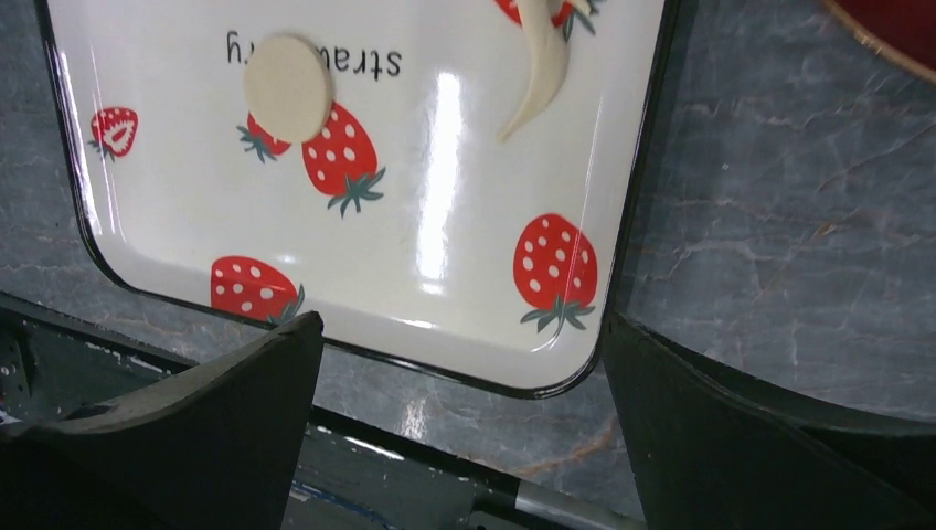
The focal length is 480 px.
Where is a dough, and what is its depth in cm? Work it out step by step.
Location: (287, 80)
Opposite edges: (288, 35), (288, 141)
Apparent span = 141 - 35 = 106 px
Actual span ≈ 5.4 cm
Distance from the camera = focal length * actual span / apparent span = 480 * 5.4 / 106 = 24.5 cm
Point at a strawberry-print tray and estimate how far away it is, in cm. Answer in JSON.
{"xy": [407, 226], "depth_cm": 26.2}
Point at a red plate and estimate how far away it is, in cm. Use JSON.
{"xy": [892, 24], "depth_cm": 17.2}
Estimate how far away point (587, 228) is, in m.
0.229
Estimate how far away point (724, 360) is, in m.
0.234
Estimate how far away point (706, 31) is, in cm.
19.6
